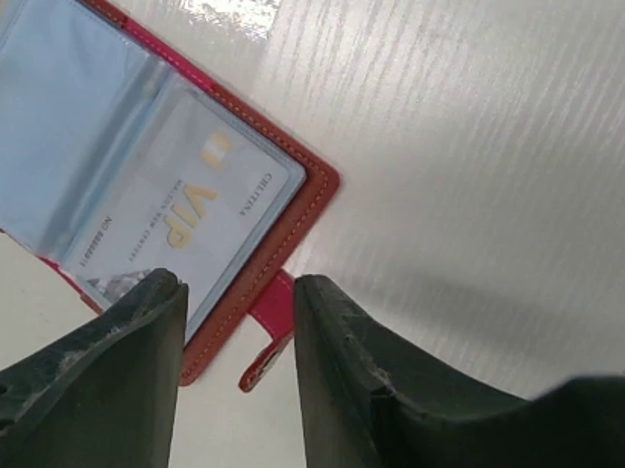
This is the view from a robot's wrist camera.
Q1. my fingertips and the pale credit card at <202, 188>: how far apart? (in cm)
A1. Close to 7.3 cm.

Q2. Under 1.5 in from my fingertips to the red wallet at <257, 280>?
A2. no

